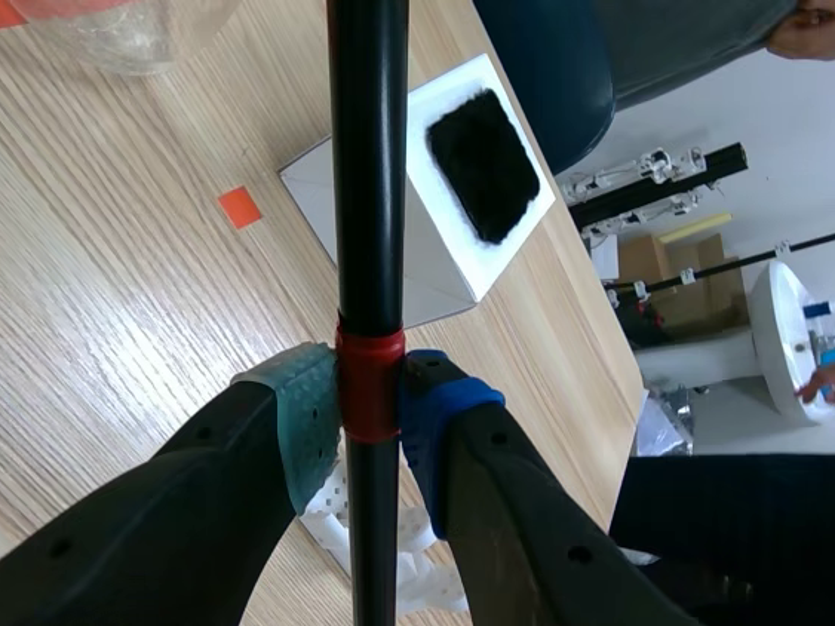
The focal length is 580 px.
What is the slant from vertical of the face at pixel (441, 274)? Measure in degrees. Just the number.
1
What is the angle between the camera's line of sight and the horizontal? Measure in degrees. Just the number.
38
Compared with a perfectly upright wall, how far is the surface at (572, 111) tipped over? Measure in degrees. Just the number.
27
